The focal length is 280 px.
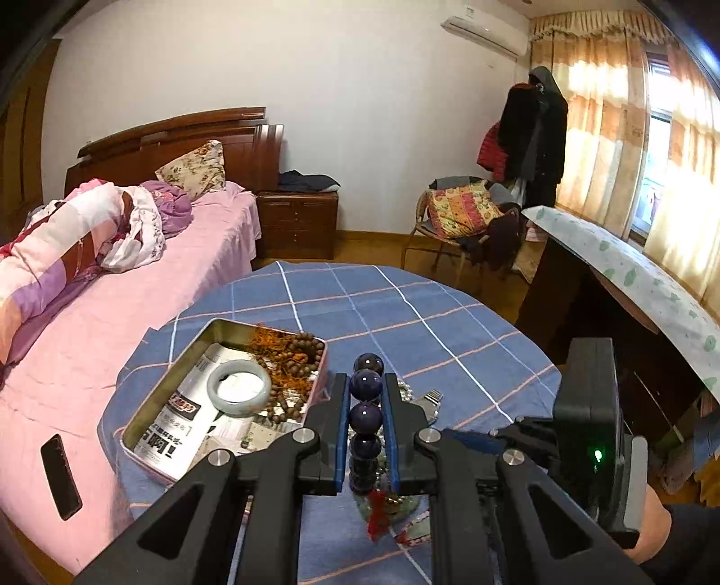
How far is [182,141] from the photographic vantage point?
4.394 ft

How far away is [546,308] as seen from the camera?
1.15 m

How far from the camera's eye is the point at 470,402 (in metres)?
0.30

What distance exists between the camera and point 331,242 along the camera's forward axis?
185.1cm

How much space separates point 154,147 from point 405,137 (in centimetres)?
193.1

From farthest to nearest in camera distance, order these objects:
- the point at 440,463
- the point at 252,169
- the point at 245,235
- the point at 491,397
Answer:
the point at 252,169 > the point at 245,235 > the point at 491,397 > the point at 440,463

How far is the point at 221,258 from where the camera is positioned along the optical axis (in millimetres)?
946

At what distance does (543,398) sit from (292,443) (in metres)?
0.35

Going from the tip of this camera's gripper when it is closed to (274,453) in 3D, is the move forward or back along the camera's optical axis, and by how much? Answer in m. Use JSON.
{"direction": "back", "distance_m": 0.062}

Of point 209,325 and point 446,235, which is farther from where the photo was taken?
point 446,235

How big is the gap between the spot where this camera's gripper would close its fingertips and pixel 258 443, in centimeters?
16.4

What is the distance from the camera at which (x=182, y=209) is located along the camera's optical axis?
1016 millimetres

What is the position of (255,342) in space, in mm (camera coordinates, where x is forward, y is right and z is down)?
(296, -121, 36)

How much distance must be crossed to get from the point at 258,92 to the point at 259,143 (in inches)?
18.51

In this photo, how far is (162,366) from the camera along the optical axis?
0.880ft

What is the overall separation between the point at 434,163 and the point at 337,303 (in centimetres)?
211.9

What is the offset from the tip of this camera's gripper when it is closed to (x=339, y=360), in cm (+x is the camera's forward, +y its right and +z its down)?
(21.1, -2.8, 2.7)

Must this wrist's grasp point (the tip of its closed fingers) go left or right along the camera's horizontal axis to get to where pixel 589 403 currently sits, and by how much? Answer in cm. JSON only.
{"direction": "right", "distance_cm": 8.6}

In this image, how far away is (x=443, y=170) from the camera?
82.33 inches

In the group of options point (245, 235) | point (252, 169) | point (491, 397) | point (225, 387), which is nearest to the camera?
point (225, 387)

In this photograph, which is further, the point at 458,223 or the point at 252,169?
the point at 252,169

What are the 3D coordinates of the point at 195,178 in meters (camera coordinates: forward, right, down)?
(1.315, -1.013, -0.802)

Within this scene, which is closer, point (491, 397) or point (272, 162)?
point (491, 397)

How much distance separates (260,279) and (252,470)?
1.385 ft

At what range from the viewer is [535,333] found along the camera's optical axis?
1239mm

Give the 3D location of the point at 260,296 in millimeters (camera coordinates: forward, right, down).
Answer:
(415, -161, -22)

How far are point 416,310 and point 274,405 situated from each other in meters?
0.27
